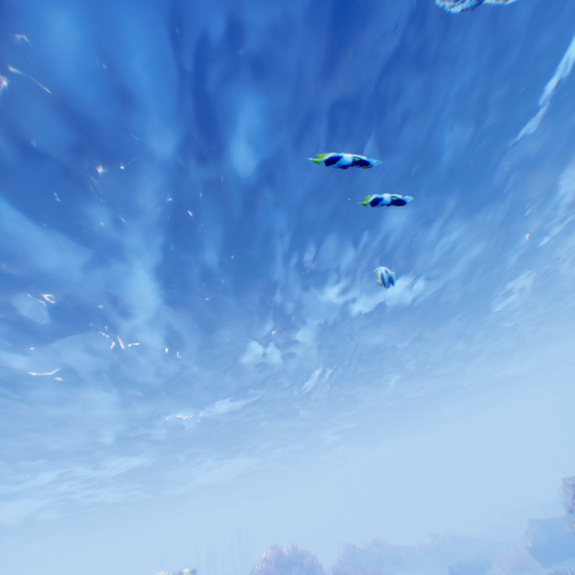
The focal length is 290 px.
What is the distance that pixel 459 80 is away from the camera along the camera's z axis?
27.3ft

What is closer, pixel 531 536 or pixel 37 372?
pixel 37 372

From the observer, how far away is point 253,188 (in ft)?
29.9

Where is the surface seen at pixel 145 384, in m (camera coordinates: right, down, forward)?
(-7.84, 5.40, 15.93)

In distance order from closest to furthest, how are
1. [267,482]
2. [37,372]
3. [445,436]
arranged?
[37,372]
[267,482]
[445,436]

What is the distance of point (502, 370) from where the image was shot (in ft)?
113

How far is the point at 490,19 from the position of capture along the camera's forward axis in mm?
7422

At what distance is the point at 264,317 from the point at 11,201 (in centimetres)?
982

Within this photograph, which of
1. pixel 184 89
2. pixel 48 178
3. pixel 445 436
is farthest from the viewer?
pixel 445 436

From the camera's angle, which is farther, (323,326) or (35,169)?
(323,326)

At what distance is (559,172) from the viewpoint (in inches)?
481

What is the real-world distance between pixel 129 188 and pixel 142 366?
9764 mm

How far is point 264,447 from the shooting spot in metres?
31.8

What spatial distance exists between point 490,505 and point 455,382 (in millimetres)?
39098

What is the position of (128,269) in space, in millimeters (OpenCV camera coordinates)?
(-5595, -646, 10086)

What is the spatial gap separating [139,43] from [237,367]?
14.8 metres

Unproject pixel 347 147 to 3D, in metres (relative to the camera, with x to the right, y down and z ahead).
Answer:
(1.86, -4.34, 8.94)

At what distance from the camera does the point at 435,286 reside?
16297mm

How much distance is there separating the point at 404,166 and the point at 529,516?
134 ft

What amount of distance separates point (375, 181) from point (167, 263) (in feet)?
26.1

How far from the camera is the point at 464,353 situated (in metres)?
26.2

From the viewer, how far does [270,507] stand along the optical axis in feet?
249
